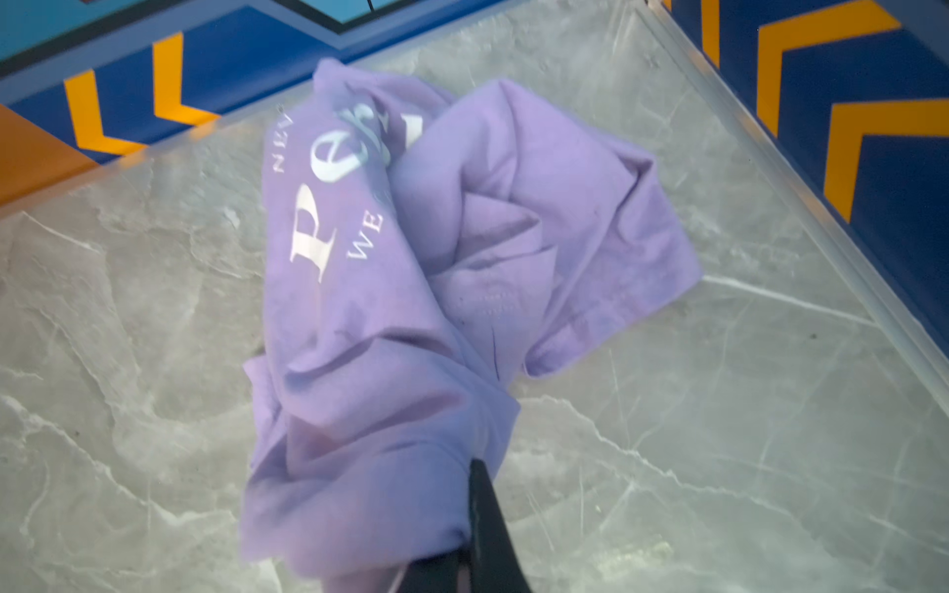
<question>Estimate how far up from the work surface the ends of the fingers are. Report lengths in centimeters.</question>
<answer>Approximately 11.1 cm.</answer>
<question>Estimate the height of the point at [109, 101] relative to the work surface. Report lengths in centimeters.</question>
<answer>Approximately 2.6 cm.</answer>
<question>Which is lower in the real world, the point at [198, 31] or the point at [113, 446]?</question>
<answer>The point at [113, 446].</answer>
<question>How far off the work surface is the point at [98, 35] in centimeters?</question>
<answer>Approximately 7.0 cm.</answer>
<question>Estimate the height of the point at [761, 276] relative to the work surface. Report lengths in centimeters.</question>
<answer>Approximately 0.0 cm.</answer>
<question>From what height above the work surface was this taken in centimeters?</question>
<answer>Approximately 21.5 cm.</answer>
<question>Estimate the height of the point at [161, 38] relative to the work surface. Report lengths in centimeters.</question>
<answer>Approximately 5.3 cm.</answer>
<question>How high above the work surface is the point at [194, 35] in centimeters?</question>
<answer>Approximately 4.7 cm.</answer>
